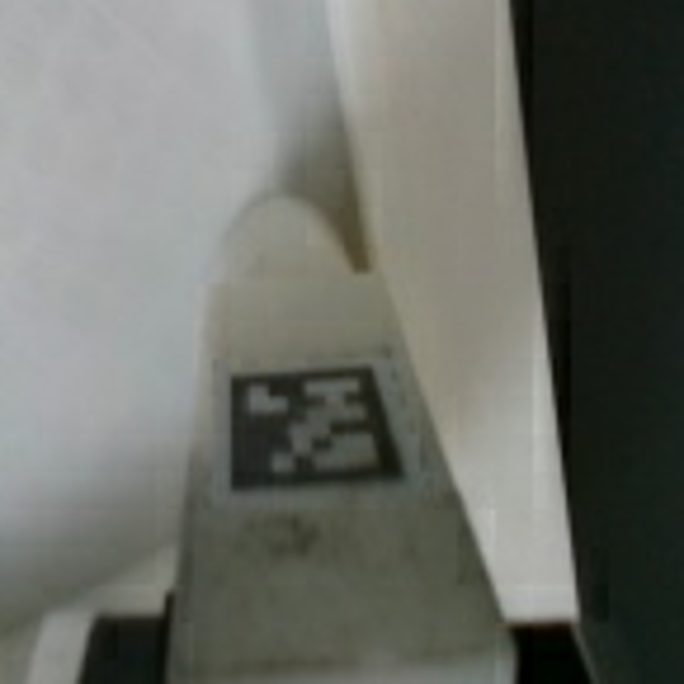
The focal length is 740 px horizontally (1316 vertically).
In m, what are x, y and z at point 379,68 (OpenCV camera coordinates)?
(0.006, -0.026, 0.123)

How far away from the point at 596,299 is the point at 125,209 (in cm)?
10.1

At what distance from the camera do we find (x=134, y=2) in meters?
0.139

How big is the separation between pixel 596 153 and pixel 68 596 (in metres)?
0.125

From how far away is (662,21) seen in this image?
157 millimetres

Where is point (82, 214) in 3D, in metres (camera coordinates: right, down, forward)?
(-0.052, -0.014, 0.145)

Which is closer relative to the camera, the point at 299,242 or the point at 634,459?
the point at 299,242

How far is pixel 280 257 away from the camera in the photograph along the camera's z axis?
14.4 cm

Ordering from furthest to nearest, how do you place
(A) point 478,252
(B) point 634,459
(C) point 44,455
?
(B) point 634,459 > (C) point 44,455 > (A) point 478,252

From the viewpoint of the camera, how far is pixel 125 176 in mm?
145

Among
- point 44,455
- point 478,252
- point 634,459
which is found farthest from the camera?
point 634,459

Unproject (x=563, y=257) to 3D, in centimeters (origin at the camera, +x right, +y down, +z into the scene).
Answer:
(4.7, -1.0, 16.3)

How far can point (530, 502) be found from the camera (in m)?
0.141

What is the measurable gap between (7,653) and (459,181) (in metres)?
0.108

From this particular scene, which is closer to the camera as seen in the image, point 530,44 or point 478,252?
point 478,252

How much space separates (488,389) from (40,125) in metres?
0.090

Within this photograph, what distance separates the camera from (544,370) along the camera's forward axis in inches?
5.38

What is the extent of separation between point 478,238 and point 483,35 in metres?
0.019

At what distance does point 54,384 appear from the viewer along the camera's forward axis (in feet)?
0.495

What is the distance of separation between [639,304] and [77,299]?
0.120 m

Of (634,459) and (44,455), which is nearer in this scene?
(44,455)

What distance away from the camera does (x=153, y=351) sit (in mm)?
153

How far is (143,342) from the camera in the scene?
152 millimetres
